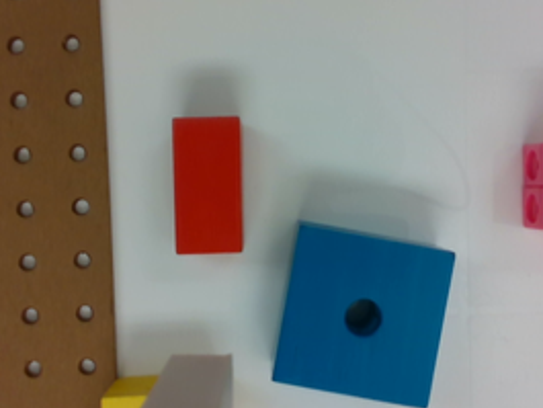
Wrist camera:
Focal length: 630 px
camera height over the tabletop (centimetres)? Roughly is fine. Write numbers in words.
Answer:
twenty-nine centimetres
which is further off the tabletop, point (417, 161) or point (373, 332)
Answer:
point (373, 332)
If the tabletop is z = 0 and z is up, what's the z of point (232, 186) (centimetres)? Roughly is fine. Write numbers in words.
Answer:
three centimetres
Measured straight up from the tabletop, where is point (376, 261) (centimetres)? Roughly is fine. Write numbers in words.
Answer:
three centimetres
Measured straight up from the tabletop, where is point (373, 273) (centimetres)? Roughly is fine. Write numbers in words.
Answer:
three centimetres
